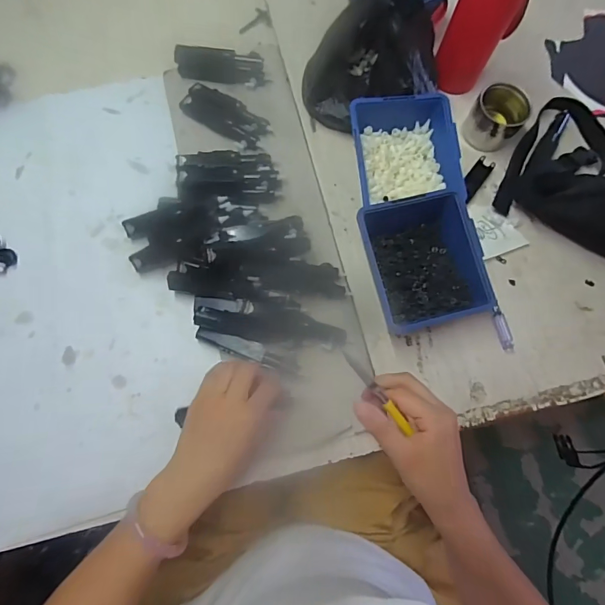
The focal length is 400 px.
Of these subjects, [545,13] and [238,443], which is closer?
[238,443]

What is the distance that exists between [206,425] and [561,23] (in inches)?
28.76

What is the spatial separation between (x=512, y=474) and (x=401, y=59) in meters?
1.052

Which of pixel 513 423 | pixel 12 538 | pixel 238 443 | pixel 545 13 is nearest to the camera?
pixel 238 443

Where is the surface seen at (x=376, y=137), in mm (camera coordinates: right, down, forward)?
(92, -206, 493)

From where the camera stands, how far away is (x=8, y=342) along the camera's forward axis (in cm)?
43.6

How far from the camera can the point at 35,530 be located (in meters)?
0.392

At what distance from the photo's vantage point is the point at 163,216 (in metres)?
0.463

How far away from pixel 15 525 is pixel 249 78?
588 mm

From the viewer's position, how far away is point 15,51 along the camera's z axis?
0.558m

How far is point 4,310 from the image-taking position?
449mm

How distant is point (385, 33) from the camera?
43.8cm

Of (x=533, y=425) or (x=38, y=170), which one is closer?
(x=38, y=170)

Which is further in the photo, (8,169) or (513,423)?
(513,423)

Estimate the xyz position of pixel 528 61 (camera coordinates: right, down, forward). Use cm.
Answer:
(32.5, -34.6, 56.7)

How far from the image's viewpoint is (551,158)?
1.690 feet

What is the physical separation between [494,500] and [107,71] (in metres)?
1.237

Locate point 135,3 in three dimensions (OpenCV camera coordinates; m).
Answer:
(-0.244, -0.438, 0.579)

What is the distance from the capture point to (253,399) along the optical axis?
1.218ft

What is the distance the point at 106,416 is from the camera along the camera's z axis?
42.3 centimetres

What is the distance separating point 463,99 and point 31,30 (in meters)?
0.624

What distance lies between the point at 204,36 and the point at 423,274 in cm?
46.5

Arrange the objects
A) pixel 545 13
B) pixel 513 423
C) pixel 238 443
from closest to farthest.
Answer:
1. pixel 238 443
2. pixel 545 13
3. pixel 513 423
